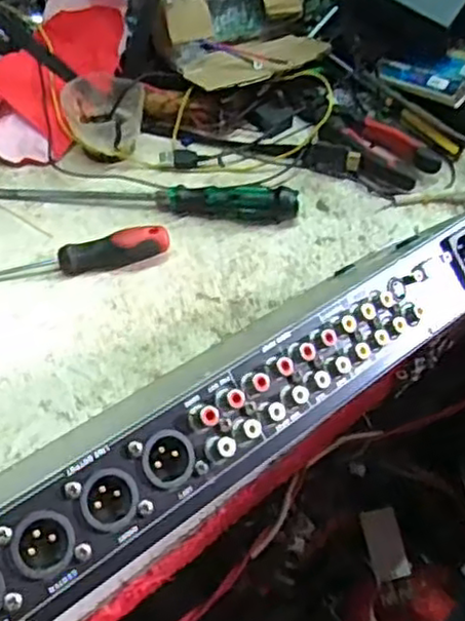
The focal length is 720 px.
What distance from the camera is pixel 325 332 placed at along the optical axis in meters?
0.313

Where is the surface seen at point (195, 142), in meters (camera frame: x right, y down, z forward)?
(-0.031, -0.140, 0.603)

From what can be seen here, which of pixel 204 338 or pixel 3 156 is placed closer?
pixel 204 338

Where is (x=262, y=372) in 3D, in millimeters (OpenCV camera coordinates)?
(12, 26, 299)

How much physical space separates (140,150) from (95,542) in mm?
408

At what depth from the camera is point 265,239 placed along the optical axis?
1.768ft

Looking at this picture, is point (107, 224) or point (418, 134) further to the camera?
point (418, 134)

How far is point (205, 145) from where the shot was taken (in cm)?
60.2

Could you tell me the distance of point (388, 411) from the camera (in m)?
0.810

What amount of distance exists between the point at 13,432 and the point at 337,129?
13.91 inches

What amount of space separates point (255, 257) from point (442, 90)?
21.0 centimetres

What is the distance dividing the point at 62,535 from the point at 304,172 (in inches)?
16.19

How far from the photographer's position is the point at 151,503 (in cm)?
26.0

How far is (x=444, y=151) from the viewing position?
59.9 centimetres

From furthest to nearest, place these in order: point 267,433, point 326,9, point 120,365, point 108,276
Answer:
point 326,9 → point 108,276 → point 120,365 → point 267,433

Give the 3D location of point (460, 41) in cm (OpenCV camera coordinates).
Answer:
(18.9, -22.3, 60.3)

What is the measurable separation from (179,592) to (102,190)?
0.399 metres

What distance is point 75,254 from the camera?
1.648ft

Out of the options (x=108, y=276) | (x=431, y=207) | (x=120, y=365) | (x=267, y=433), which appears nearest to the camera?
(x=267, y=433)

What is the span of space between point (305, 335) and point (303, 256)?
8.85 inches

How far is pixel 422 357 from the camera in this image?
49.3cm

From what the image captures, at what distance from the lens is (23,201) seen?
0.555 m
